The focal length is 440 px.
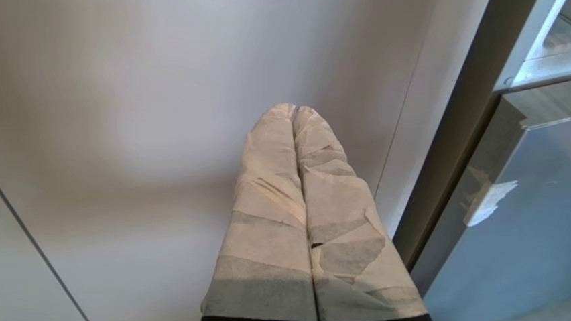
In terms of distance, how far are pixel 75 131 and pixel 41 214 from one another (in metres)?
0.13

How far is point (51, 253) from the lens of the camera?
0.52 meters

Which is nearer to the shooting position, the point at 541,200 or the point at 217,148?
the point at 217,148

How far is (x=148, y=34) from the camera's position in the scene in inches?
13.87

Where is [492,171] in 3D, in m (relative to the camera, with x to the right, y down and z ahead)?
(0.258, 0.013, 0.572)

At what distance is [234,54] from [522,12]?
0.31 m

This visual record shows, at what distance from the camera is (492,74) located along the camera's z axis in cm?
53.1

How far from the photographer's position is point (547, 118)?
1.693 ft

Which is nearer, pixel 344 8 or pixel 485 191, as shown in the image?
pixel 344 8

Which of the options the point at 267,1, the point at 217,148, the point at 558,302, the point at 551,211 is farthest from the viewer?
the point at 558,302

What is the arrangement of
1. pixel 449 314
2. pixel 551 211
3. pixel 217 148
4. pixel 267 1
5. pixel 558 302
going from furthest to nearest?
pixel 558 302 > pixel 449 314 > pixel 551 211 > pixel 217 148 > pixel 267 1

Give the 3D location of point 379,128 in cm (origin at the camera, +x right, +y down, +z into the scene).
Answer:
(11.4, -4.1, 55.2)

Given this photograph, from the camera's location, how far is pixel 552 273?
99.9 cm

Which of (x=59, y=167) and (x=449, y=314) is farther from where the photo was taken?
(x=449, y=314)

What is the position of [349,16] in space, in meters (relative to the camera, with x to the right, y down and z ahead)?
(0.058, -0.136, 0.410)

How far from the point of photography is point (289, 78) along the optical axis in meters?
0.44

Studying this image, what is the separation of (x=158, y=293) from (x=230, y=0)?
1.634 feet

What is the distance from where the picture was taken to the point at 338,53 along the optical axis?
0.44 m

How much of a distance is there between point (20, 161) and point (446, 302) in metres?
0.81

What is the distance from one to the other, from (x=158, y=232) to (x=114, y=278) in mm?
116

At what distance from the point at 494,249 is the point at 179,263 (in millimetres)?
515

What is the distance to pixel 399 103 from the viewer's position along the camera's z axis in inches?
20.88

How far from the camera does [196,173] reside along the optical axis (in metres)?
0.50
